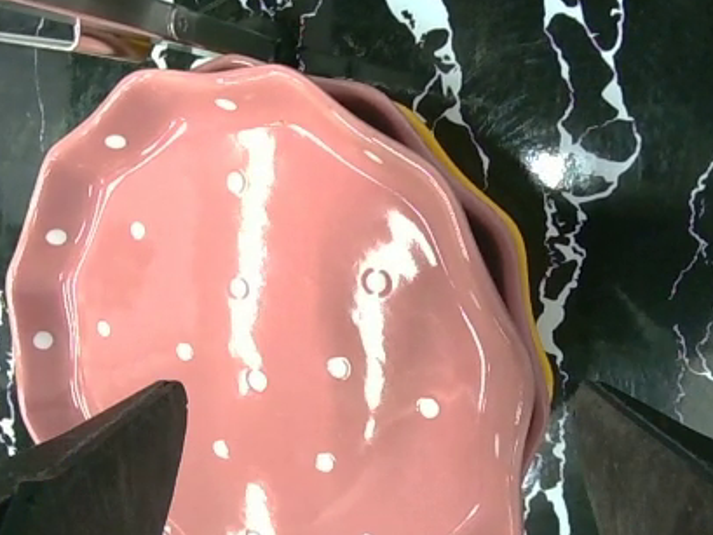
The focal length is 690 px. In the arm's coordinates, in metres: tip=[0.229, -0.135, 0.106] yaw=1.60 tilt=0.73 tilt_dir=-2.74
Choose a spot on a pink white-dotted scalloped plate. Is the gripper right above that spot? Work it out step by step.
Pink white-dotted scalloped plate: pixel (232, 241)
Where the gripper would land: (430, 345)
Error right in the image ≈ -0.068 m
Error up in the image ≈ 0.027 m
Image right, in the arm's axes = (cos(yaw), sin(yaw)) = (cos(1.60), sin(1.60)) = (-0.029, 1.000)
Image up, in the arm's axes = (-sin(yaw), cos(yaw)) = (-1.000, -0.029)
Move = error right × image right + error up × image up = -0.068 × (-0.029, 1.000) + 0.027 × (-1.000, -0.029) = (-0.025, -0.069) m
Goal = tip + move = (0.229, -0.135) + (-0.025, -0.069) = (0.204, -0.204) m
Distance to move = √((-0.025)² + (-0.069)²) = 0.073 m
Lined up (within 0.02 m)? 0.073 ≥ 0.02, so no
